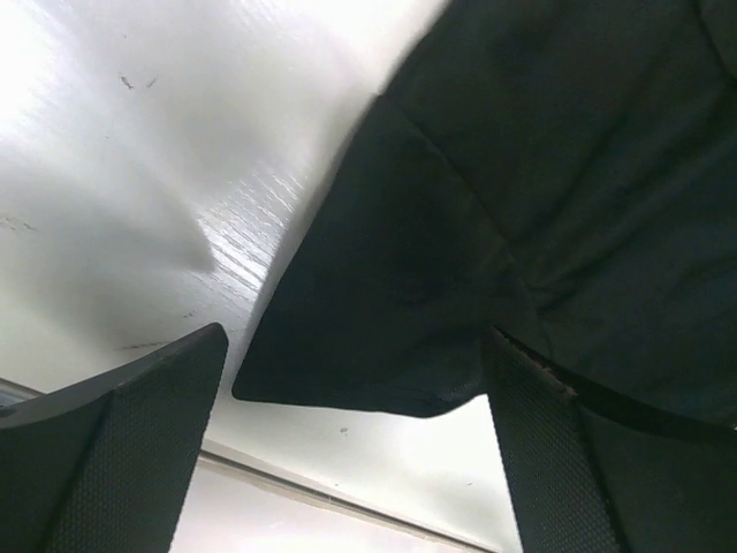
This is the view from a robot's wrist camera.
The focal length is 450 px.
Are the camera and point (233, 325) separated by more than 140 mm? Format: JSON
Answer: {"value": true}
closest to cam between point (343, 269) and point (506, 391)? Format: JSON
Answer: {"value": "point (506, 391)"}
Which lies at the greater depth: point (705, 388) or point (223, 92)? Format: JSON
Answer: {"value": "point (705, 388)"}
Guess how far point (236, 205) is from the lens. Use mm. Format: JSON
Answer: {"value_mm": 151}
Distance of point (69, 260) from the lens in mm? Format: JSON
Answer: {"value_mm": 143}
